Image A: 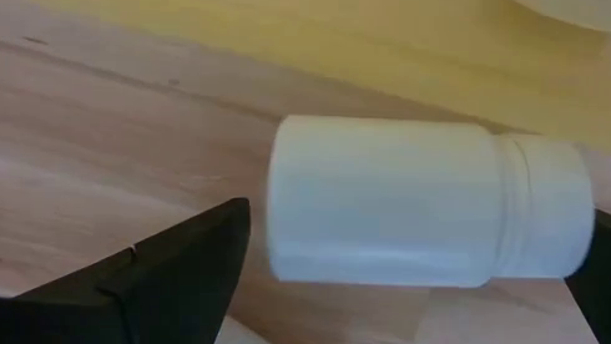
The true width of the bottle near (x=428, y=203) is 36 mm.
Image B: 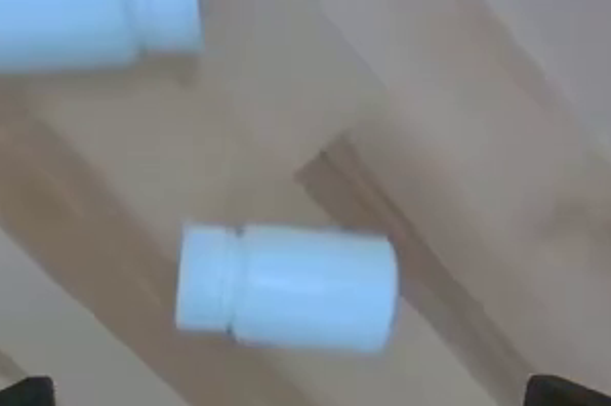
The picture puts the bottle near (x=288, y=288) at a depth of 211 mm.
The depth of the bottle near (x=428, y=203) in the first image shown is 83 mm.
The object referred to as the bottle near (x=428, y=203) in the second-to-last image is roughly 70 mm long.
